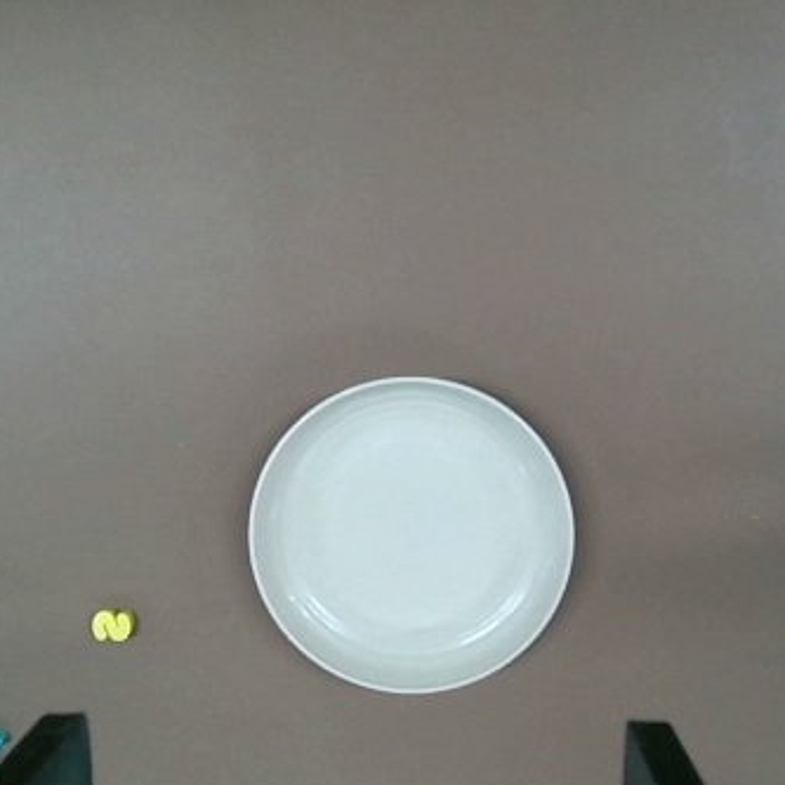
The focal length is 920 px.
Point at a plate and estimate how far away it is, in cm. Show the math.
Pixel: (411, 536)
Edges: (298, 422), (525, 649)
Span in pixels = sqrt((525 - 298)^2 + (649 - 422)^2) = 321 px
Physical span ≈ 19.8 cm
Distance = focal length * physical span / span in pixels = 920 * 19.8 / 321 = 56.7 cm
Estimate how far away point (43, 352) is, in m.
0.571
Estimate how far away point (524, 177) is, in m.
0.549
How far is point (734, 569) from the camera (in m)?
0.574
